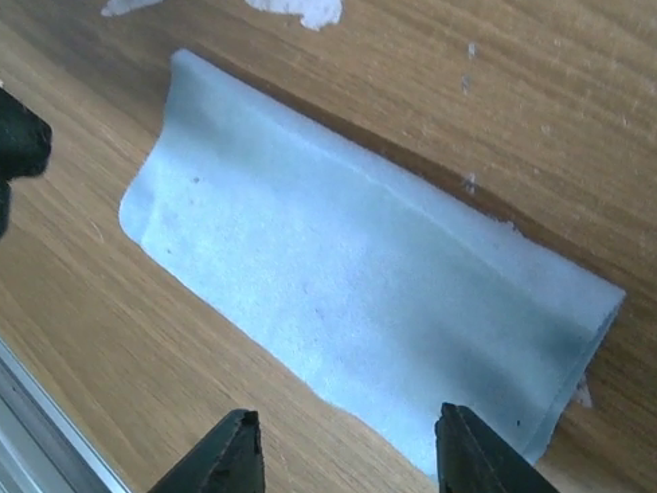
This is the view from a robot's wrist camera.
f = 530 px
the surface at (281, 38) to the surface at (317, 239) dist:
0.06m
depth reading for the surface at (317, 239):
0.15m
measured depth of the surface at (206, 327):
0.17m
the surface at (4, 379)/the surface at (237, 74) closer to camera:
the surface at (237, 74)
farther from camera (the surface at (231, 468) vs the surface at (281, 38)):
the surface at (281, 38)
